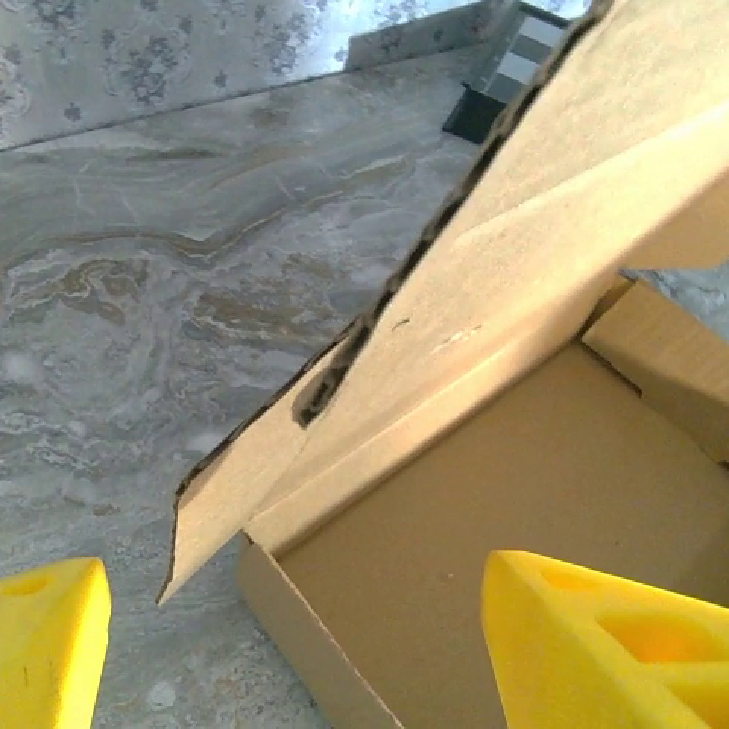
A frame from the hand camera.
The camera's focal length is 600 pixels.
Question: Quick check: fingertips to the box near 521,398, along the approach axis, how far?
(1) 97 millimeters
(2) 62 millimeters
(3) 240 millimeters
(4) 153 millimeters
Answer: 3

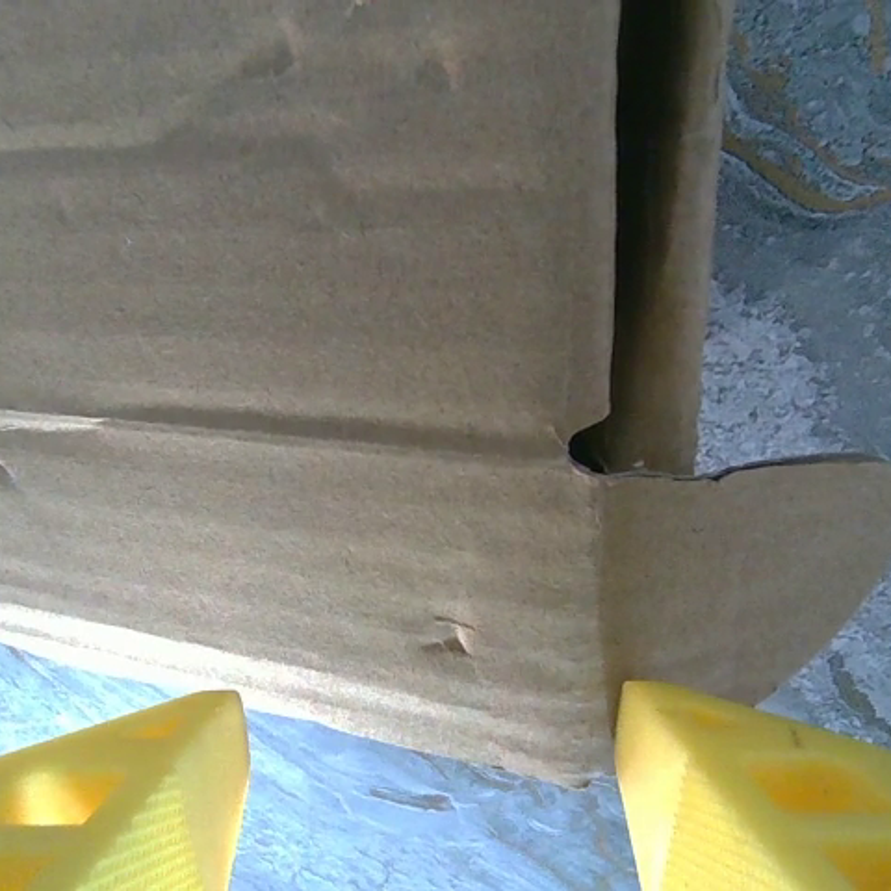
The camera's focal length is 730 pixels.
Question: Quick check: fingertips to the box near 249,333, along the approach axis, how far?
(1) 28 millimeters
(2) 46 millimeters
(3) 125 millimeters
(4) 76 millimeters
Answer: 1

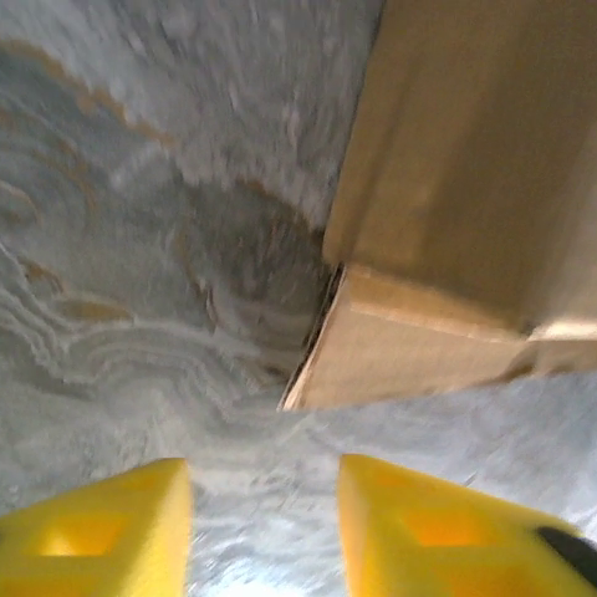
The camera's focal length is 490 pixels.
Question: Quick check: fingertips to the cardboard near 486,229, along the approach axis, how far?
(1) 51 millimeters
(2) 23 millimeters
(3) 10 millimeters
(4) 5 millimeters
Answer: 2

